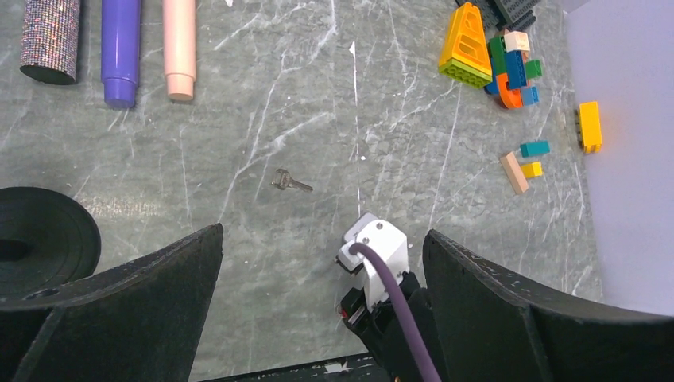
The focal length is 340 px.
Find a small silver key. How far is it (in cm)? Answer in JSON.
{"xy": [284, 182], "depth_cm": 41.8}
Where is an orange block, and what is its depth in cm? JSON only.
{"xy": [511, 95], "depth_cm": 61.1}
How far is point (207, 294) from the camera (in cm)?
13.1
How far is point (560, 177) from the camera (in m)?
0.707
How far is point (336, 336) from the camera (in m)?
0.421
